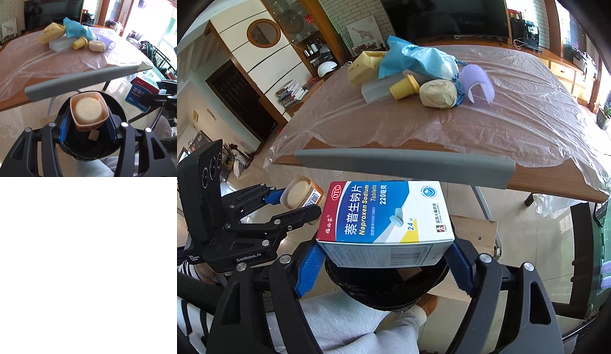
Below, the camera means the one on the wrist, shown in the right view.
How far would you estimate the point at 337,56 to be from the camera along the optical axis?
1.56 metres

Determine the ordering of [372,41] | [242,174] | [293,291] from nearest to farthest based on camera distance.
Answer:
[293,291]
[372,41]
[242,174]

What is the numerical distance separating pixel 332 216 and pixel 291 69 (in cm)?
235.1

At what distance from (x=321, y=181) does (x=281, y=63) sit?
198.5cm

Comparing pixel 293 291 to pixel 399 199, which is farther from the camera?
pixel 399 199

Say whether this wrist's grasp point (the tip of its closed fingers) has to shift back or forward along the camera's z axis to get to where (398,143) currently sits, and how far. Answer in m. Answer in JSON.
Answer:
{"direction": "forward", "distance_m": 0.053}

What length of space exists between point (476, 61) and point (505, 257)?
0.88m

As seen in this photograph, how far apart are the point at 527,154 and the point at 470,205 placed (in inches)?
32.41

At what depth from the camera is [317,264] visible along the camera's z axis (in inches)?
3.17

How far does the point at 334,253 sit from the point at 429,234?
5.6 cm

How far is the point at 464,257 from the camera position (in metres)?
0.07

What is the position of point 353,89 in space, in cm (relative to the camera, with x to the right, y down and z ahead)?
(-7.2, -20.6, 31.8)

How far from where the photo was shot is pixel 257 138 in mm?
2447

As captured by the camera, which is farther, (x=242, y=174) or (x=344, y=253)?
(x=242, y=174)

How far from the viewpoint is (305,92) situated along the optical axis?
59.59 inches

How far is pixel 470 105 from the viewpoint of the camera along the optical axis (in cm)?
17.7

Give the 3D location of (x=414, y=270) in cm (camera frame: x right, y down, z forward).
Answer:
(6.6, 20.1, 34.8)

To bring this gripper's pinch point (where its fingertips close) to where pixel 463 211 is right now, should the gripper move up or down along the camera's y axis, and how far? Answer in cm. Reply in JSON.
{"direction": "down", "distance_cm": 11.5}

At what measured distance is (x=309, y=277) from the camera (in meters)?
0.07

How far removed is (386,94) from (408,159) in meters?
0.16

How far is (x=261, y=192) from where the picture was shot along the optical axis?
164 millimetres

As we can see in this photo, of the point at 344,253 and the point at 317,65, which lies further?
the point at 317,65

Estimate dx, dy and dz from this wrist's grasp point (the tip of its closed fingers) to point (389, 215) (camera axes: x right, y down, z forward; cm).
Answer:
(0.1, -1.9, -3.7)

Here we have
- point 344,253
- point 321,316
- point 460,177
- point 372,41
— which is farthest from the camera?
point 372,41

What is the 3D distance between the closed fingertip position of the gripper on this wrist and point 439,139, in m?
0.11

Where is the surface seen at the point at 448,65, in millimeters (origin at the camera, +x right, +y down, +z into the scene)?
(96, -182, 196)

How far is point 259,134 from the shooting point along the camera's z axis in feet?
7.96
